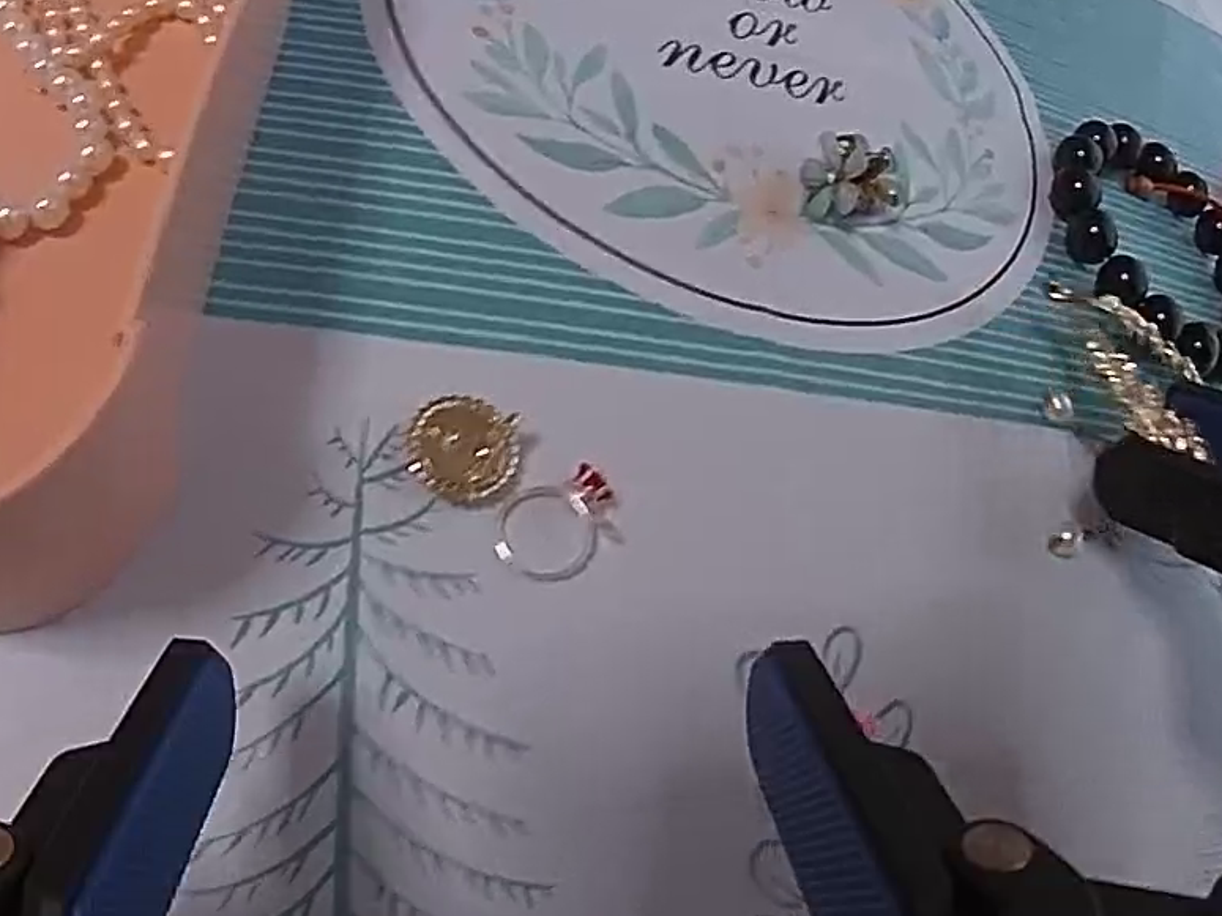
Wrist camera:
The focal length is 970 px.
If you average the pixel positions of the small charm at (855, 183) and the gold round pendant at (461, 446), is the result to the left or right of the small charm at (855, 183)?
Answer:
left
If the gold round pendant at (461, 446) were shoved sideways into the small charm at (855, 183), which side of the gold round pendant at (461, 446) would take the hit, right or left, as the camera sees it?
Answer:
right
